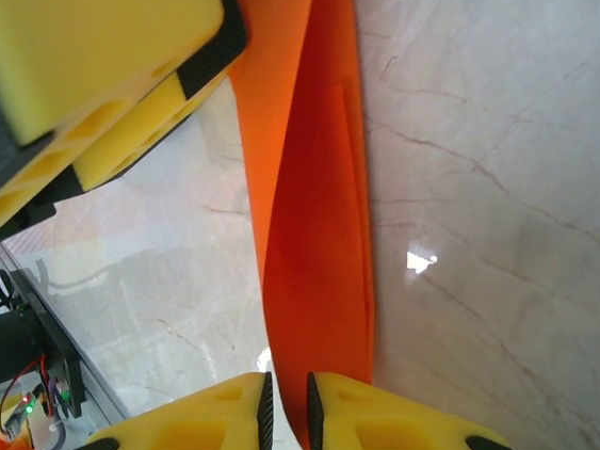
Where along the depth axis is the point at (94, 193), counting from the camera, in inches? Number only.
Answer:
8
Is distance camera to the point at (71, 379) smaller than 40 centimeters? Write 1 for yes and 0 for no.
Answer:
1
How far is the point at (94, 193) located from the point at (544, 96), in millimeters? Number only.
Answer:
209
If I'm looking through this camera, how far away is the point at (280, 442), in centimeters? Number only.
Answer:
14
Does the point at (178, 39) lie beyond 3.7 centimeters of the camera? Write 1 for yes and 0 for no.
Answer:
1
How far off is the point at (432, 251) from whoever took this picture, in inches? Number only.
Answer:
3
